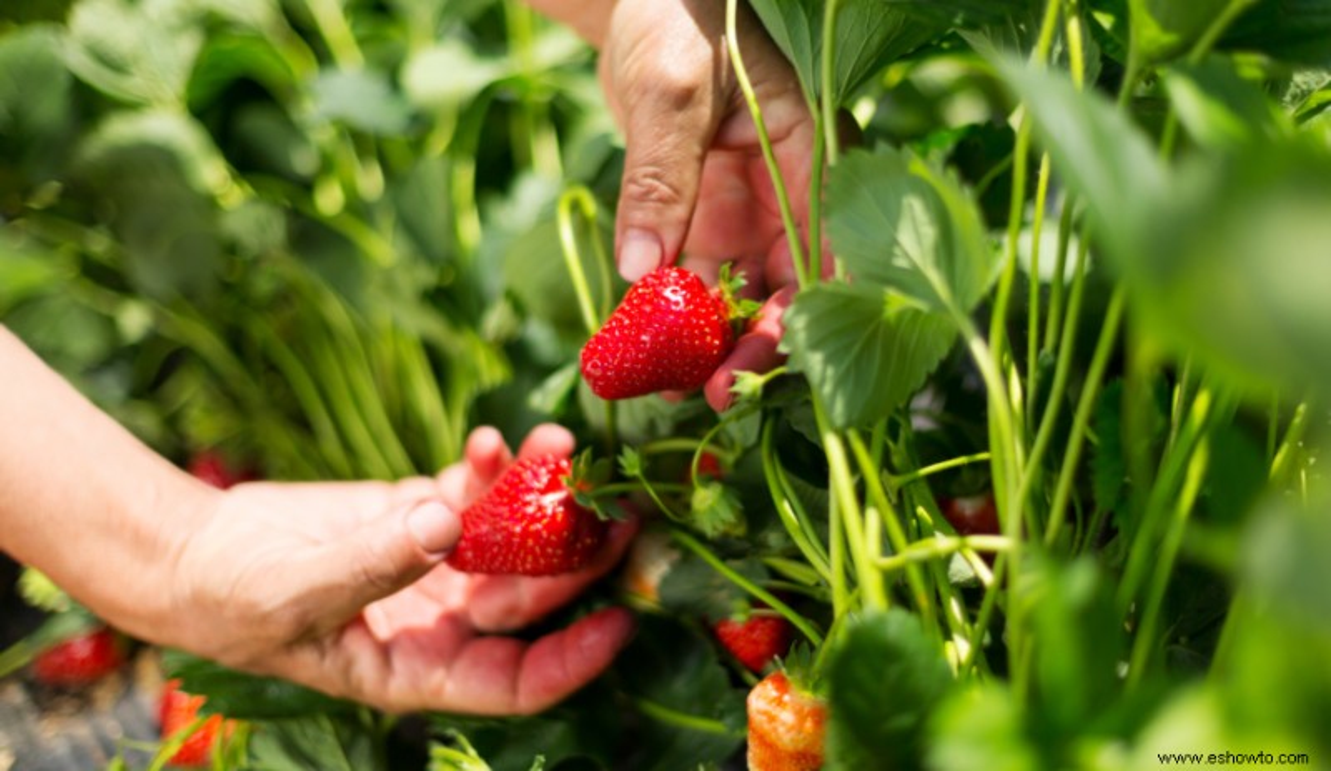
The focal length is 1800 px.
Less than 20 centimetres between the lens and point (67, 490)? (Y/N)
N.
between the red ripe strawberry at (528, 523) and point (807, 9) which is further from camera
The red ripe strawberry at (528, 523).
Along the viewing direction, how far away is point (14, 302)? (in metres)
0.618 metres.
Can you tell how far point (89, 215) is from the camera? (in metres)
0.643 metres.
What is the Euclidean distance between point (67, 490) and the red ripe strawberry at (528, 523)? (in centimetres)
13.1 centimetres.
